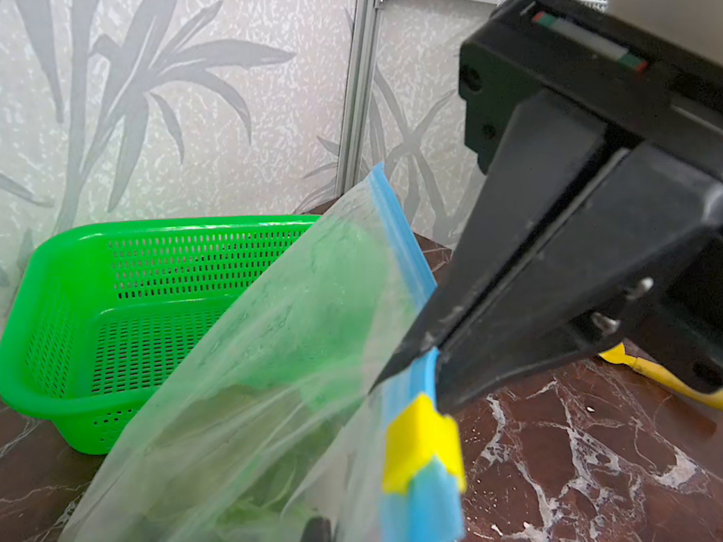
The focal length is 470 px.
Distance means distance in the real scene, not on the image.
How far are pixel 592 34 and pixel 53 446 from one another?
0.481m

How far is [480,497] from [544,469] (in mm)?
82

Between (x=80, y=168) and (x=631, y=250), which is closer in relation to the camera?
(x=631, y=250)

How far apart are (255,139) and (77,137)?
0.277 metres

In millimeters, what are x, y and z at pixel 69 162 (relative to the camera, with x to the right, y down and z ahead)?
(-332, -115, 515)

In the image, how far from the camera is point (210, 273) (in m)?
0.585

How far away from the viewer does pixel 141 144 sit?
579mm

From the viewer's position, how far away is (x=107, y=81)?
1.697ft

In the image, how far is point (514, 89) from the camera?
122mm

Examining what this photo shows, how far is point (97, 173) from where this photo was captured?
545 mm

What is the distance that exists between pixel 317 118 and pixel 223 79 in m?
0.221

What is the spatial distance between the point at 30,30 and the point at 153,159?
18.7 cm

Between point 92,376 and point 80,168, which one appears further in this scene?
point 80,168

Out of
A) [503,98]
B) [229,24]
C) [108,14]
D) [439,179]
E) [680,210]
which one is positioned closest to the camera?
[680,210]

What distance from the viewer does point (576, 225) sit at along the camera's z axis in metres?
0.100

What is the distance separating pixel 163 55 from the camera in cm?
56.0

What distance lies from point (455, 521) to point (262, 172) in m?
0.747

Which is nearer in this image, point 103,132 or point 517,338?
point 517,338

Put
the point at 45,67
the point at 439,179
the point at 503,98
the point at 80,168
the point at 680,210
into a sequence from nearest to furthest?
the point at 680,210 → the point at 503,98 → the point at 45,67 → the point at 80,168 → the point at 439,179

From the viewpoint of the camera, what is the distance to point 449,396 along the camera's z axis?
0.350 feet

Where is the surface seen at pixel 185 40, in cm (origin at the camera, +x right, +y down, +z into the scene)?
(-22.2, -27.0, 57.7)

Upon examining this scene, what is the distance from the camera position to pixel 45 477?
0.378 meters

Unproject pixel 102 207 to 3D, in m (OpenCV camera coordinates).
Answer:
(-0.322, -0.073, 0.565)
